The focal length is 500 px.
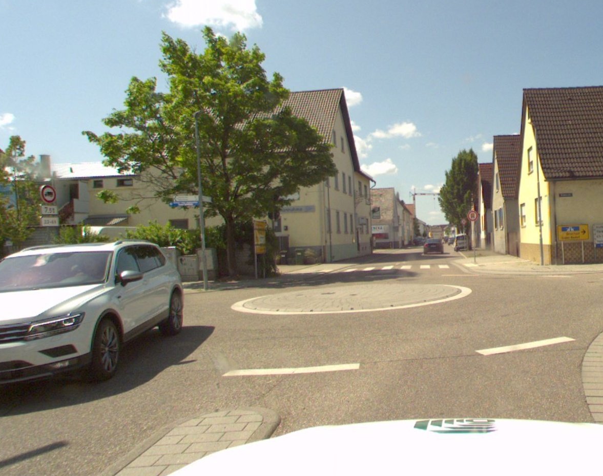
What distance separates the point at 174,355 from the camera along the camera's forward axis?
7.79 meters

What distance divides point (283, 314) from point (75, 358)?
15.6 feet

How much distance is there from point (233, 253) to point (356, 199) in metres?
25.2

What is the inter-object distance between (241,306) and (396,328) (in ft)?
18.4

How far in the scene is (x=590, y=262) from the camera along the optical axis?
62.8ft

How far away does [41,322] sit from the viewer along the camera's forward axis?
20.7 feet

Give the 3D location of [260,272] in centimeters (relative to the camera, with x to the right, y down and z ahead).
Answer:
(-159, 156, 2438)

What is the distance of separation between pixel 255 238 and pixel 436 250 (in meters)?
24.7

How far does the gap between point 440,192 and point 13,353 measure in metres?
57.3

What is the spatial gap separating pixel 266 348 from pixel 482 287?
712cm

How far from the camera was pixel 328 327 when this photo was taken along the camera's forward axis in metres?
8.79

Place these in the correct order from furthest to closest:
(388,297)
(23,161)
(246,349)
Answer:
(23,161), (388,297), (246,349)

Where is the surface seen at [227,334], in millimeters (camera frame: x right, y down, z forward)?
(-1095, 1581, 8982)

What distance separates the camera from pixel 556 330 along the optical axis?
677cm

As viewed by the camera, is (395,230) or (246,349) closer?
(246,349)

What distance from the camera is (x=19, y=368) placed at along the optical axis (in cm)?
630

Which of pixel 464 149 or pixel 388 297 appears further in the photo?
pixel 464 149

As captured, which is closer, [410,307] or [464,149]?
[410,307]

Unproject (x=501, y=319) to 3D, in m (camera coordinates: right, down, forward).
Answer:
(3.43, 1.41, 8.06)

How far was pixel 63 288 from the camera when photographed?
7062mm

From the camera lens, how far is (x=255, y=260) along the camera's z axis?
2313cm

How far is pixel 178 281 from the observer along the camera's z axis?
982cm

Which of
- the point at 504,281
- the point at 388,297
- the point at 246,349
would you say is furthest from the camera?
the point at 504,281
